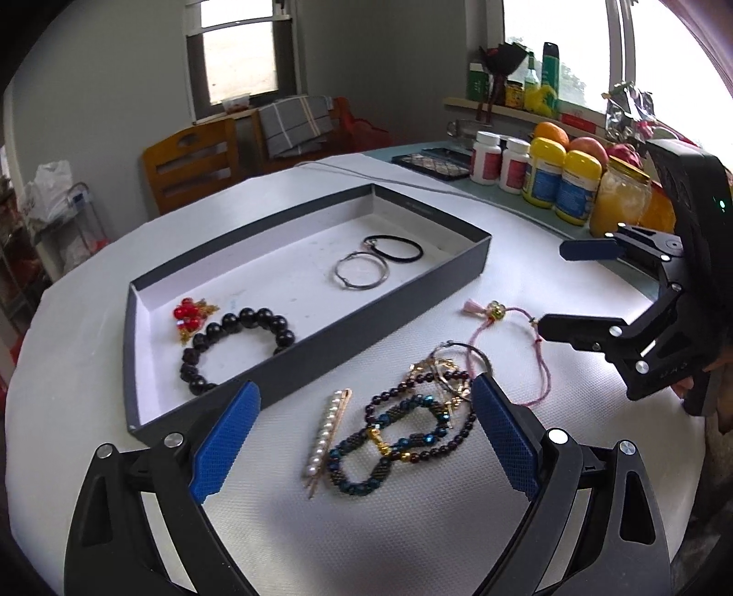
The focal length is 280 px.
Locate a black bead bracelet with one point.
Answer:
(238, 349)

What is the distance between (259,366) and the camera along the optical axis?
133 millimetres

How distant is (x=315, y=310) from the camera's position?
0.216m

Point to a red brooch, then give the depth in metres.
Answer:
[189,313], 0.197 metres

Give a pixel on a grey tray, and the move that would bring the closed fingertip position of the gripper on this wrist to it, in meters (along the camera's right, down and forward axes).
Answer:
(403,303), offset (0.025, -0.035, 0.055)

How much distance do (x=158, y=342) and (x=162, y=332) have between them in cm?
1.2

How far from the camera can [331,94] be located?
42.79 inches

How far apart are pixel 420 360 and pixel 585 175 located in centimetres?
36.0

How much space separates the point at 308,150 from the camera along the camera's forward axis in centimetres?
103.6

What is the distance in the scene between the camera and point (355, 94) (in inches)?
42.26

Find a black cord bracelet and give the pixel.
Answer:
[397,248]

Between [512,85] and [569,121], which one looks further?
[512,85]

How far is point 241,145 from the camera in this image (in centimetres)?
94.4

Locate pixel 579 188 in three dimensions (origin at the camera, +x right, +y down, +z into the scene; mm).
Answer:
(304, -163, 292)

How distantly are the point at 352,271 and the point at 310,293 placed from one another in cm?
4.5

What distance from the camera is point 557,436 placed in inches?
2.49

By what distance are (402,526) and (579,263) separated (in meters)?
0.319

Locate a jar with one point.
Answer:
(619, 202)

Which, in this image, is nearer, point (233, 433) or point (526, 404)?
point (233, 433)

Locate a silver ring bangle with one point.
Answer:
[361,271]

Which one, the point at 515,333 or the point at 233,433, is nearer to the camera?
the point at 233,433

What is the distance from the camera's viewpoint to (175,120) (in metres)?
0.779

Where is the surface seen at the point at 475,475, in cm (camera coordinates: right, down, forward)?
(5.8, 9.2, 12.2)
